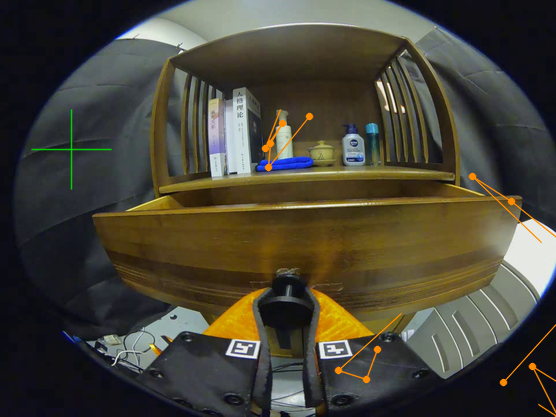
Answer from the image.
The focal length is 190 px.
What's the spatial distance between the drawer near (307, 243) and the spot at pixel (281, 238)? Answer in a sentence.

The distance separating the drawer near (307, 243) and the spot at pixel (281, 238) is roughly 0.7 in.

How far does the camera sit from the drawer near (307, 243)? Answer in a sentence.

From the viewpoint of this photo, the drawer near (307, 243) is 5.3 in away.

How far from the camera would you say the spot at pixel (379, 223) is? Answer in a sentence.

Along the camera's viewing axis, the spot at pixel (379, 223) is 4.8 in out.

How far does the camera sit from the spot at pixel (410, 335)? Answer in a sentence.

The distance between the lens and the spot at pixel (410, 335) is 14.0 in.

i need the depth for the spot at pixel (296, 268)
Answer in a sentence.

The z-distance from the camera to the spot at pixel (296, 268) is 5.6 in.

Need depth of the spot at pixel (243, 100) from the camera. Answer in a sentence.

The camera is separated from the spot at pixel (243, 100) by 15.7 in.

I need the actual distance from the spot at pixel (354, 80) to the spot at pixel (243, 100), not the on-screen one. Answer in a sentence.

From the spot at pixel (354, 80) to the spot at pixel (243, 100) it is 16.2 in.

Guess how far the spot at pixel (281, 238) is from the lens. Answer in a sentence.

The depth of the spot at pixel (281, 238) is 5.4 in.

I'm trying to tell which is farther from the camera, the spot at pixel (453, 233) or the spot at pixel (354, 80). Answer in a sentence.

Of the two, the spot at pixel (453, 233) and the spot at pixel (354, 80), the farther is the spot at pixel (354, 80).

